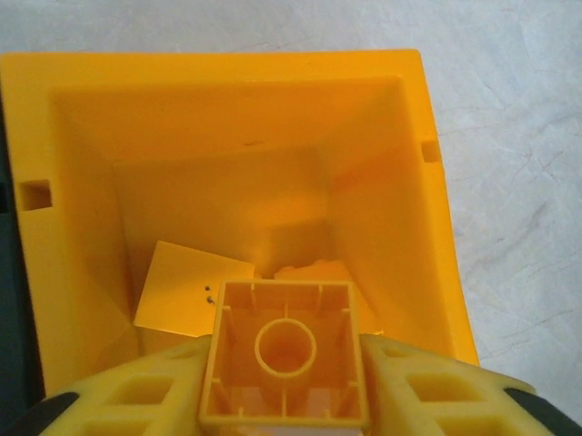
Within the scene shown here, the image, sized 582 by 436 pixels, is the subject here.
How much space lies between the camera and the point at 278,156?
0.584ft

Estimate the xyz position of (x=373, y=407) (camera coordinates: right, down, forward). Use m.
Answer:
(0.018, 0.039, 0.074)

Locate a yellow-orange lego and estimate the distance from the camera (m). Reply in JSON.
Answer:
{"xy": [285, 350], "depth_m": 0.090}

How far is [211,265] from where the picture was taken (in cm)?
13.5

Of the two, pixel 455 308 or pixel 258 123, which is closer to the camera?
pixel 455 308

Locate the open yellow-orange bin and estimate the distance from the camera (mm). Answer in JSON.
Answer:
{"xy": [209, 68], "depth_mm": 98}

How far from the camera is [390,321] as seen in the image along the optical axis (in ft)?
0.469

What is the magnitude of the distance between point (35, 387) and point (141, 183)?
9.7cm

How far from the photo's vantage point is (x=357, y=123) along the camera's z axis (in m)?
0.144

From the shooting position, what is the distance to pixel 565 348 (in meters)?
0.222

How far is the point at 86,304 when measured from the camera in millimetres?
92

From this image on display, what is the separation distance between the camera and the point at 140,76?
93 millimetres

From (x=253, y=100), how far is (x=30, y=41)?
119 mm

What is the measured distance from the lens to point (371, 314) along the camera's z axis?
0.508ft

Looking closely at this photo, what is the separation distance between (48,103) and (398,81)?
100mm

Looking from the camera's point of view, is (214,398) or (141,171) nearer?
(214,398)

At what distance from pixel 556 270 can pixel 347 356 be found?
0.703ft

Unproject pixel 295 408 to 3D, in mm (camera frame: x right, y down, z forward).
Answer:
(2, 44, 82)

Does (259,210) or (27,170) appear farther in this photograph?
(259,210)
